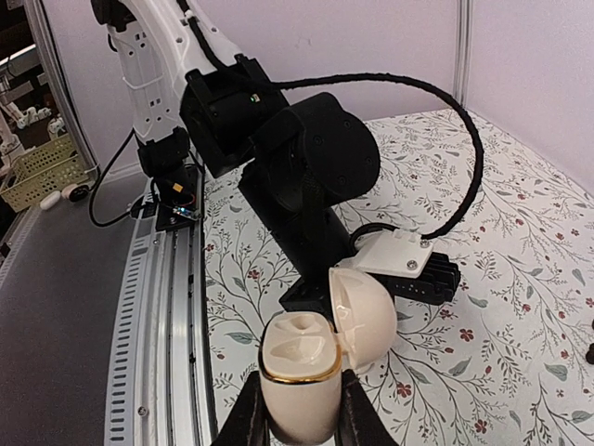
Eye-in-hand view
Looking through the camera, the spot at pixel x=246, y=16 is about 58.1 cm away.
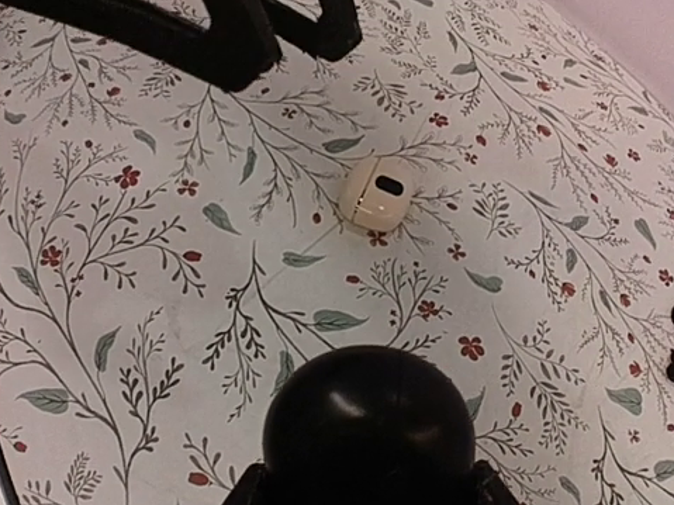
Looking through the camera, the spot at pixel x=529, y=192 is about 35.6 cm away.
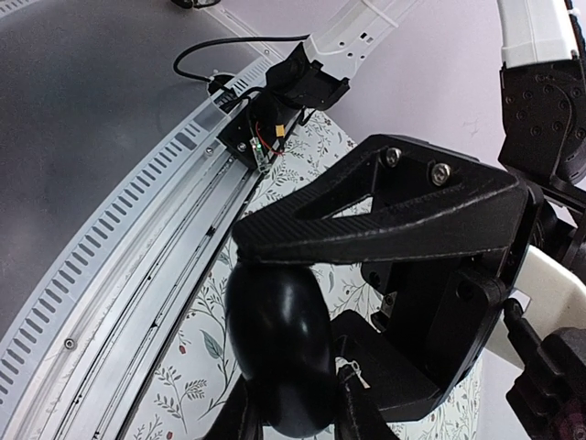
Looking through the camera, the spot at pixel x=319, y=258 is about 6.8 cm away.
